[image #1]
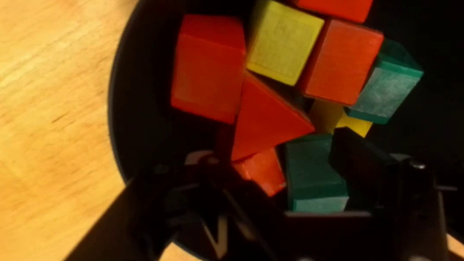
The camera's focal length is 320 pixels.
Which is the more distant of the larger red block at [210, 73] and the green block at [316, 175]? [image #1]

the green block

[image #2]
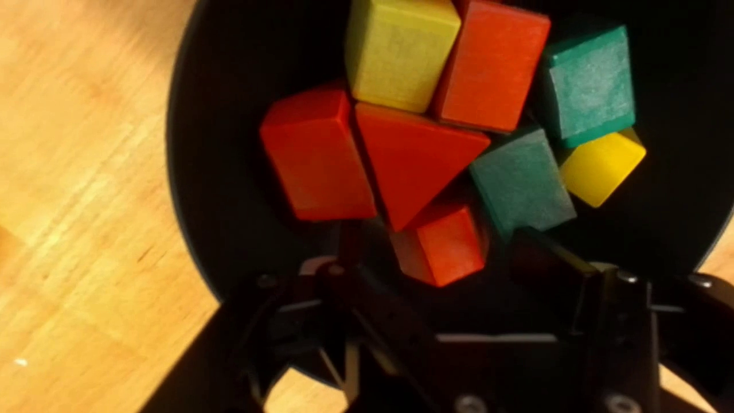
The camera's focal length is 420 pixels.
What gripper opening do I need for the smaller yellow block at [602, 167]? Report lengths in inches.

~0.8 in

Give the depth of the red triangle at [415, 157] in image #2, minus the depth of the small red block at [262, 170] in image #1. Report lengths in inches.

-1.2 in

